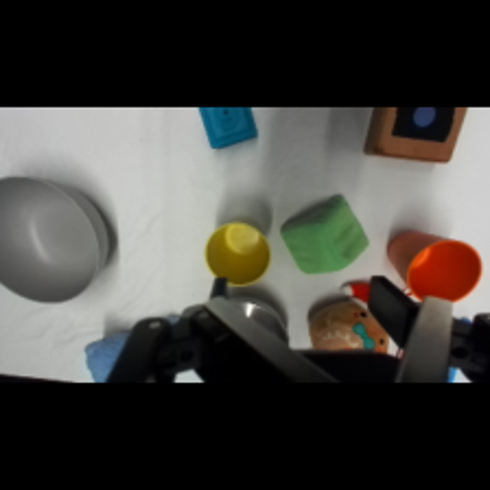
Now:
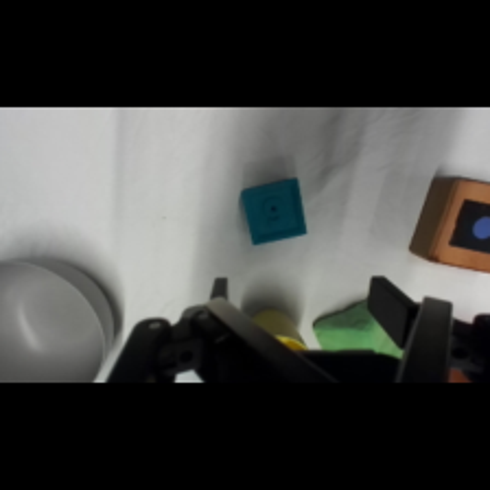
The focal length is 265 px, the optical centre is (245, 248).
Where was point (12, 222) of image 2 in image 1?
[18, 154]
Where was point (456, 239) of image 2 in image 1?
[398, 129]
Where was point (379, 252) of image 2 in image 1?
[335, 157]
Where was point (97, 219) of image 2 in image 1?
[85, 146]
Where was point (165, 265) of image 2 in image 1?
[146, 184]
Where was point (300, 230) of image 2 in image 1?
[252, 132]
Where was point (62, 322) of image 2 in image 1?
[68, 241]
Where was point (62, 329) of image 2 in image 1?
[69, 247]
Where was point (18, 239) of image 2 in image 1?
[25, 169]
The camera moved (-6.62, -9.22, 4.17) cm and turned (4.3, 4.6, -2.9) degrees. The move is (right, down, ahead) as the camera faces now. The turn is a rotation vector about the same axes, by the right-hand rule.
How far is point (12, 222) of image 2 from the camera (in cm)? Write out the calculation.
Same point in image 1: (18, 154)
Lens distortion: small
Without the rotation = (18, 154) rotated by (-4.3, -4.6, 2.9) degrees = (-10, 157)
Parallax in y = 157 - 222 = -65 px
Pixels from centre = 157 - 248 = -91 px
Depth = (focal length * move down - pixels from centre * move ahead) / parallax = (265 * (-9.22) - (-91) * 4.17) / (-65) = (-2443.3 - (-379.47)) / (-65) = -2063.83 / (-65) = 31.8 cm
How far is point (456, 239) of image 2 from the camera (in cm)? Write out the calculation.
Same point in image 1: (398, 129)
Lens distortion: small
Without the rotation = (398, 129) rotated by (-4.3, -4.6, 2.9) degrees = (372, 163)
Parallax in x = 372 - 456 = -84 px
Pixels from centre = 372 - 245 = 127 px
Depth = (focal length * move right - pixels from centre * move ahead) / parallax = (265 * (-6.62) - 127 * 4.17) / (-84) = (-1754.3 - 529.59) / (-84) = -2283.89 / (-84) = 27.2 cm
